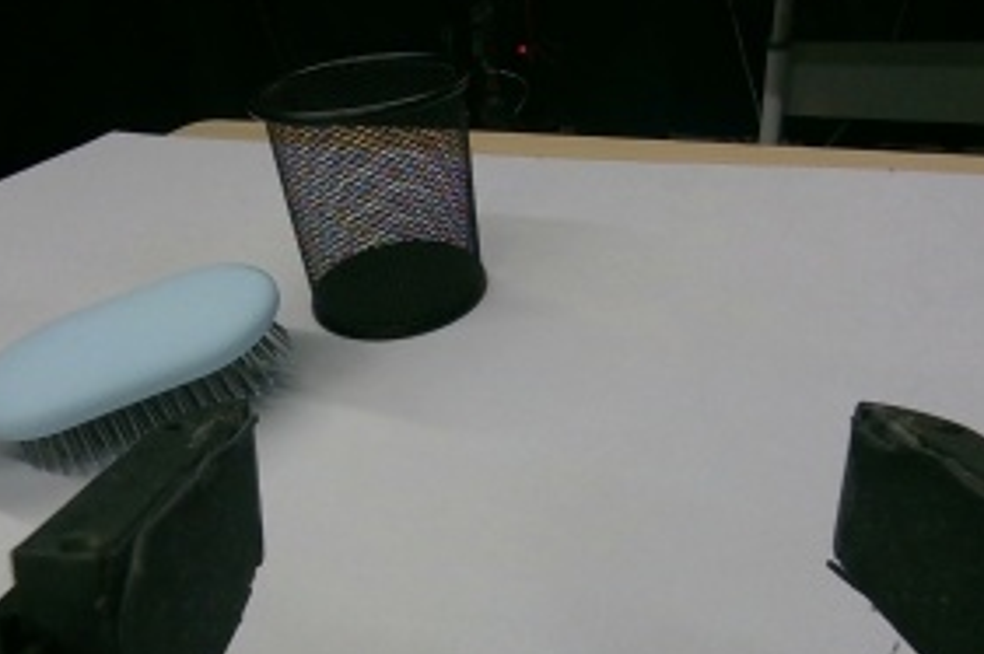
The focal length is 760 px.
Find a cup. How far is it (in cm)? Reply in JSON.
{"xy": [362, 113], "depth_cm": 27.0}
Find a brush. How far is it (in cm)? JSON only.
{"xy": [169, 351], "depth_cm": 26.5}
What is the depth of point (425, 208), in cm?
30.3
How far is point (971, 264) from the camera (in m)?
0.322
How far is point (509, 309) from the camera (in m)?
0.338
